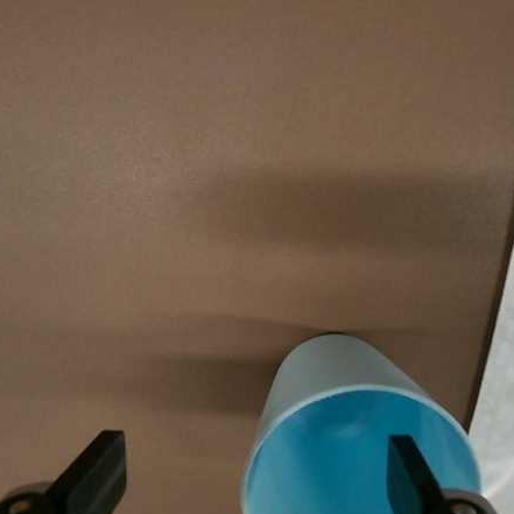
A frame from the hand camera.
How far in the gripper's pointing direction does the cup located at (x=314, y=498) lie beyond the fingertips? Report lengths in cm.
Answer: approximately 2 cm
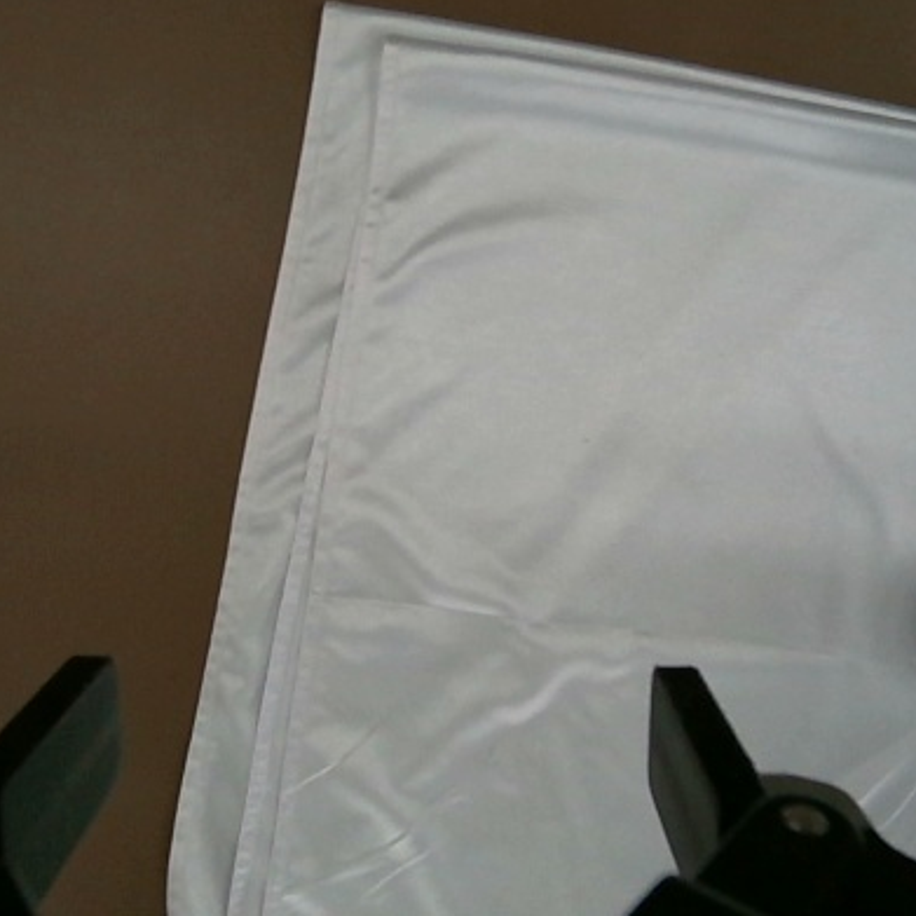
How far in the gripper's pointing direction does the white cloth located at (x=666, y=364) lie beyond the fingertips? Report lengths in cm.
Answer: approximately 42 cm
